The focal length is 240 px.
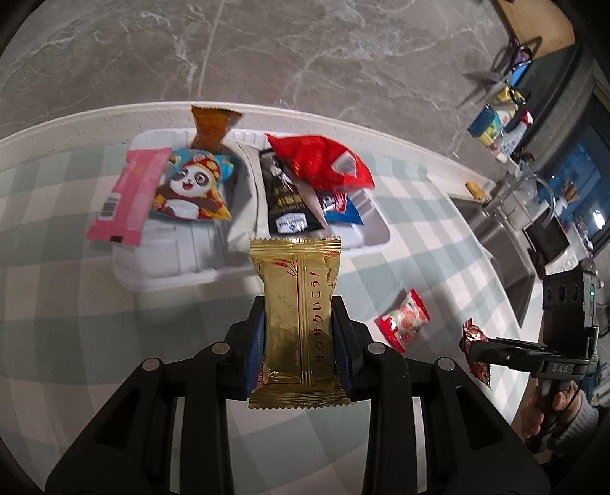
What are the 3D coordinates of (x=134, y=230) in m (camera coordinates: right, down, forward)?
(-0.112, -0.009, 0.134)

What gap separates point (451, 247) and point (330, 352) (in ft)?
1.25

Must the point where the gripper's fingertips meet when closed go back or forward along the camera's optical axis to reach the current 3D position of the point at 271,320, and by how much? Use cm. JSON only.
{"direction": "back", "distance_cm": 2.4}

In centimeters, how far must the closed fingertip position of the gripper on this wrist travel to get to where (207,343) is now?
8.3

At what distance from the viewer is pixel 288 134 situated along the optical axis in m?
0.31

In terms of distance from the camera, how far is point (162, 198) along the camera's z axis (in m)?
0.17

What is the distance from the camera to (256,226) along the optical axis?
7.30 inches

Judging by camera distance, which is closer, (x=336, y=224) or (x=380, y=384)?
(x=380, y=384)

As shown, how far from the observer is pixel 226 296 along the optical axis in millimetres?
184

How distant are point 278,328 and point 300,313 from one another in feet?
0.04

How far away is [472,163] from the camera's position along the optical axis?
0.61m

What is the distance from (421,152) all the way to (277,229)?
1.445 ft

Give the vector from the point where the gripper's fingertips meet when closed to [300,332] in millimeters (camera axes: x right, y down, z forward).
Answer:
(1, 7, -26)

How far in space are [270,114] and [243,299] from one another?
9.37 inches

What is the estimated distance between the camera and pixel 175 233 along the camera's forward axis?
195 millimetres

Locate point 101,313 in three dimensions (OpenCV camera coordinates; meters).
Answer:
(-0.154, 0.055, 0.130)

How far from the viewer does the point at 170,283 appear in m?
0.14

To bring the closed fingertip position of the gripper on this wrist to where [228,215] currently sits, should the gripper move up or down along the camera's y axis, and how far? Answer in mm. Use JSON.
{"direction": "up", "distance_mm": 59}

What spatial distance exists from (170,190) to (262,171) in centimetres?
9.7

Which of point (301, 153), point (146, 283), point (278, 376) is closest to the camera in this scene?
point (278, 376)

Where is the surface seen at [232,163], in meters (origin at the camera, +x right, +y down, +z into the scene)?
(-0.070, -0.085, 0.233)

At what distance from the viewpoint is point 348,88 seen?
0.29 meters

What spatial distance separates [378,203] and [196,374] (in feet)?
1.10

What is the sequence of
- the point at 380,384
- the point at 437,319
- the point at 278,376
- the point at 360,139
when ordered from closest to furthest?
the point at 380,384
the point at 278,376
the point at 437,319
the point at 360,139

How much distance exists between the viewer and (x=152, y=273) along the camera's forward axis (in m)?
0.17

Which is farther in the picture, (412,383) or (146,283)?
(146,283)

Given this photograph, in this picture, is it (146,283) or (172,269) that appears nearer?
(146,283)
